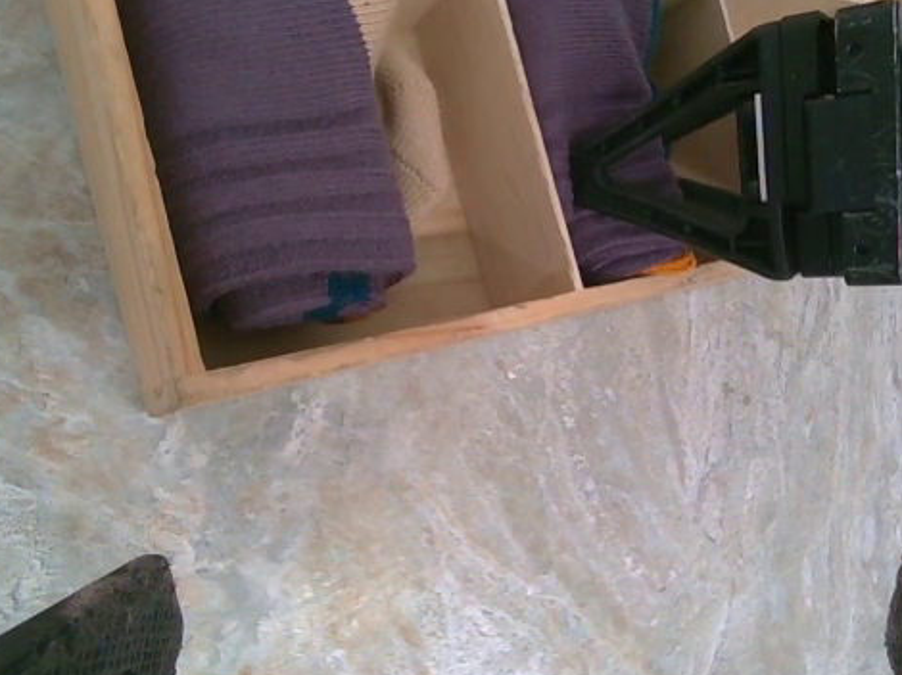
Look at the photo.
1. You're trying to reach the sock seen at column 586, row 23. Move left or right?
Right.
2. Does the TCP fall short of the wooden tray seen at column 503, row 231 after 0.1 m along its heading? Answer yes or no.
Yes.
3. How far is it, along the gripper's heading, from the fingertips to the sock seen at column 586, row 23 (meters)?
Roughly 0.195 m.
